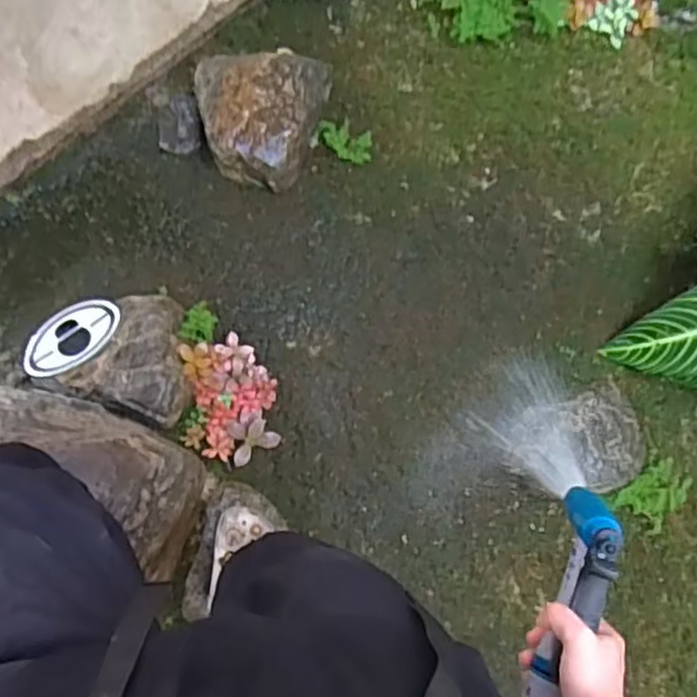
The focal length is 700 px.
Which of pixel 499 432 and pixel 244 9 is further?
pixel 244 9

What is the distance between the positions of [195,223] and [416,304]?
427 mm

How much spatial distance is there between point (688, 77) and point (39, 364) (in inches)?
51.32

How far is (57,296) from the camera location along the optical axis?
4.046 ft

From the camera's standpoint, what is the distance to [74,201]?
4.161 feet

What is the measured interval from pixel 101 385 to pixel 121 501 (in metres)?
0.200

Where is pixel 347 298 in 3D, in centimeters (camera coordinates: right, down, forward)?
(-0.1, -8.9, 128.1)

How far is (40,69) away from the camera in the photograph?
1259mm

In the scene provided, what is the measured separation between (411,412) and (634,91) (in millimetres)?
711

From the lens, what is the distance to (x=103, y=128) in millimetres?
1291

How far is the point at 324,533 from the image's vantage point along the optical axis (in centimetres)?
120.8

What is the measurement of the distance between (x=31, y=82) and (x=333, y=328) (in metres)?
0.690

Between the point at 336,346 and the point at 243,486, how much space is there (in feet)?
0.974

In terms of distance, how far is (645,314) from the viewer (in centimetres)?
124.8

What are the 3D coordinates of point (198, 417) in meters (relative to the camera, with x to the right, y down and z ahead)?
(-0.256, 0.118, 1.190)

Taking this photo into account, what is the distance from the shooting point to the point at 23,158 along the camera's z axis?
1242mm

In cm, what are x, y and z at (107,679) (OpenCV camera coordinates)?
(-12.9, 17.7, 36.5)

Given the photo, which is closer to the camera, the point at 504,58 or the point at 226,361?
the point at 226,361

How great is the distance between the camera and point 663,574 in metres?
1.199

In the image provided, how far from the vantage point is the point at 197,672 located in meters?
0.346
